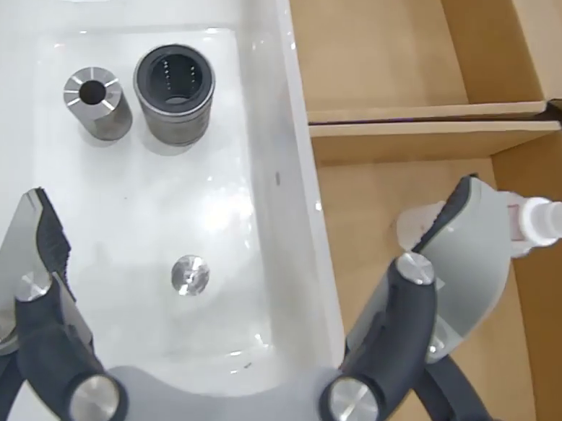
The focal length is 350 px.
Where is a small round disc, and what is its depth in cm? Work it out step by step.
Position in the image: (189, 277)
Opposite edges: (190, 254), (190, 295)
Size in pixels = 295 - 254 = 41 px
Actual size ~ 3.1 cm
Distance from the camera = focal length * actual size / size in pixels = 350 * 3.1 / 41 = 26.5 cm
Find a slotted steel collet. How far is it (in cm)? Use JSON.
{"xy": [96, 101], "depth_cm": 24.4}
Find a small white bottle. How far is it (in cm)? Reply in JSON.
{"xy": [555, 222], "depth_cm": 16.2}
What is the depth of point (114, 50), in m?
0.29
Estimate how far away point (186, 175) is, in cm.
27.9
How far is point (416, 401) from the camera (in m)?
0.26
